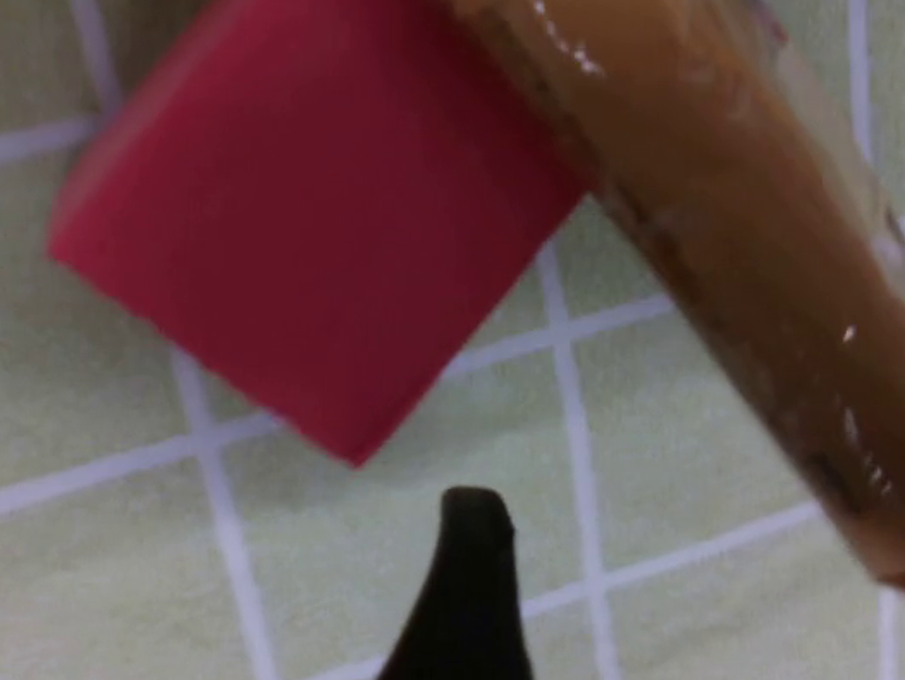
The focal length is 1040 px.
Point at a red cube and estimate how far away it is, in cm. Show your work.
Location: (313, 209)
Edges: (189, 354), (457, 23)
Span in pixels = sqrt((457 - 189)**2 + (354 - 23)**2) = 426 px
Actual span ~ 3.6 cm
Depth = focal length * actual span / span in pixels = 1040 * 3.6 / 426 = 8.8 cm
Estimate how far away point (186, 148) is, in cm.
8.4
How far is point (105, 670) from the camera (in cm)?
13.2
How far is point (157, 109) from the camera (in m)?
0.085
